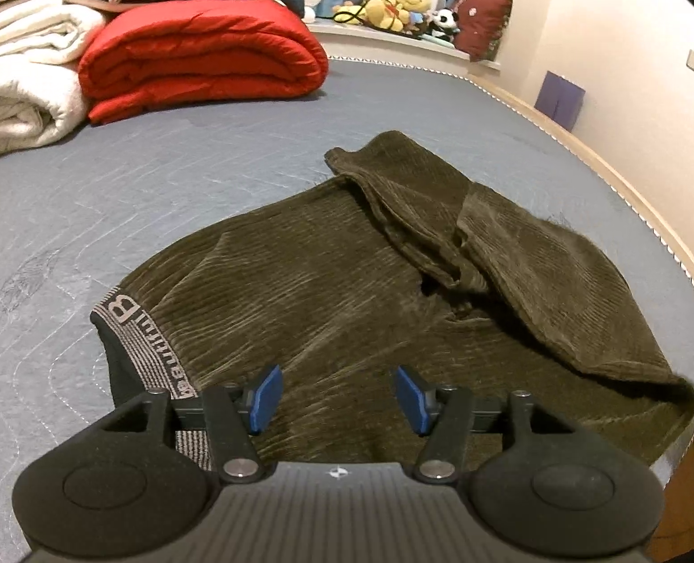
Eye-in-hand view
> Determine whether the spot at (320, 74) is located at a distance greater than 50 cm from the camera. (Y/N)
Y
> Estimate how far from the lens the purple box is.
Looks like 102.5 cm.
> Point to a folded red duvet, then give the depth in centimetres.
(202, 59), 51.8 cm
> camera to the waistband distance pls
I'd estimate 21.3 cm.
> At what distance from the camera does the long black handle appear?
I can't spot any long black handle.
